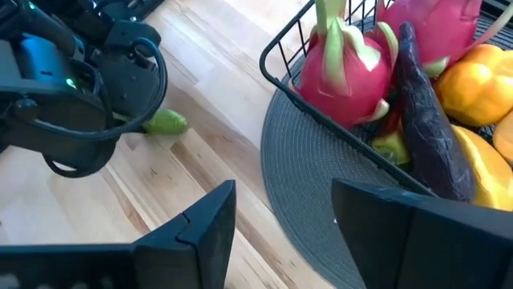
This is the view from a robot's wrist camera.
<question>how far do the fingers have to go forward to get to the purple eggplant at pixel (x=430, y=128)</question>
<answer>11.2 cm</answer>
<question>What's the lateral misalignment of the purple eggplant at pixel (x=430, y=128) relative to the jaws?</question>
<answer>right: 13.1 cm</answer>
